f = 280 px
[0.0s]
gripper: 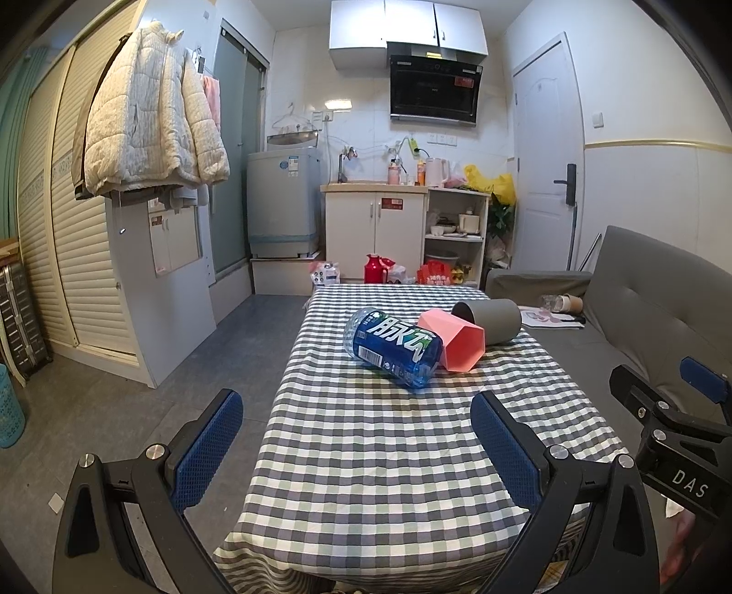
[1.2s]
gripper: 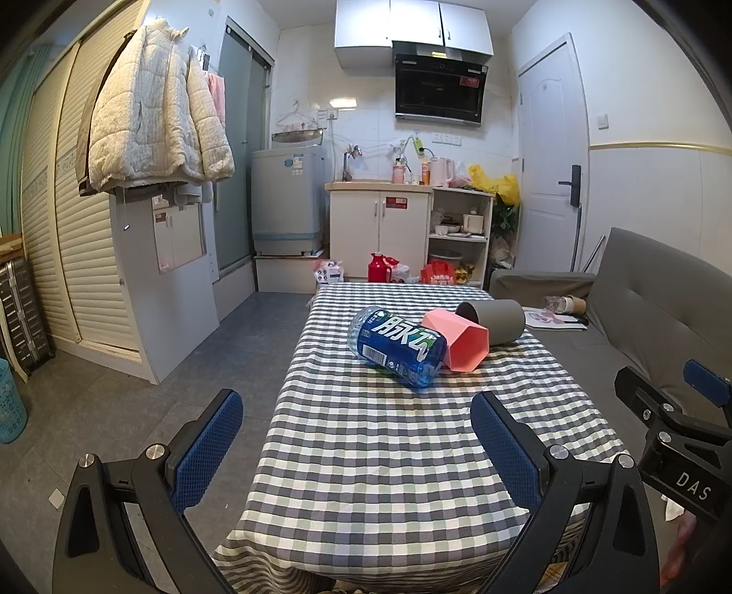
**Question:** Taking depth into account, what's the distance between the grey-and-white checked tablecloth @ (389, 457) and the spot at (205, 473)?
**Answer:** approx 7.6 inches

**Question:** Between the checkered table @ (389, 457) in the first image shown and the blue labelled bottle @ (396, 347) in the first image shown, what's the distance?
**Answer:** Approximately 4.7 inches.

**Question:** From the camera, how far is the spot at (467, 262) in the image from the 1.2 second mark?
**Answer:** The depth is 83.5 inches.

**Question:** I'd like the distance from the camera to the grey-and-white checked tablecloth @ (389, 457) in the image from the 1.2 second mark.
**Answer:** Around 9.0 inches.

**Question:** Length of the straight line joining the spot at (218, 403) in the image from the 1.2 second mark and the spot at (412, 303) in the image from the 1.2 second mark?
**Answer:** Just about 19.6 inches.

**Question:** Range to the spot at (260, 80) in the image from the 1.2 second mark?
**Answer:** 66.3 inches or so.

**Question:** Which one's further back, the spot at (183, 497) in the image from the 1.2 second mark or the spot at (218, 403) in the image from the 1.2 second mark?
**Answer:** The spot at (218, 403) in the image from the 1.2 second mark is deeper.

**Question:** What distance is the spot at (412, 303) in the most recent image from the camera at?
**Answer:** The camera is 21.9 inches from the spot at (412, 303) in the most recent image.

